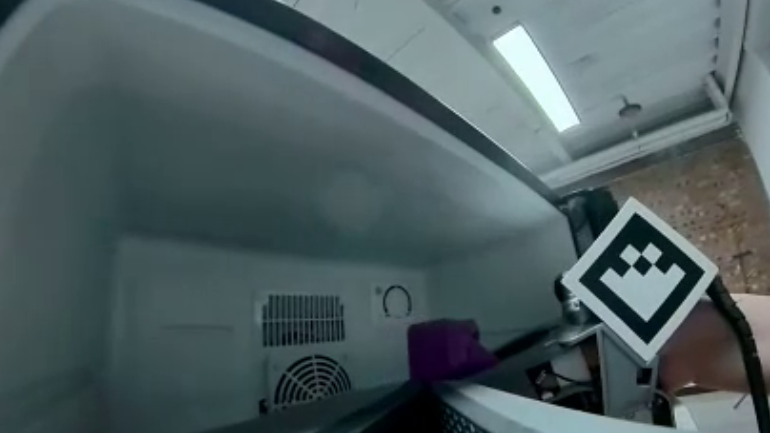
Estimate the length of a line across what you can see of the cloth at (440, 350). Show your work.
Actual size: about 6.0 cm
Opposite edges: (409, 355), (483, 345)
Size in pixels = sqrt((483 - 409)^2 + (355 - 345)^2) = 75 px
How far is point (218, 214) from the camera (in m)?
0.168
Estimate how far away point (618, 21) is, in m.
1.483
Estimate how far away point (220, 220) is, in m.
0.176
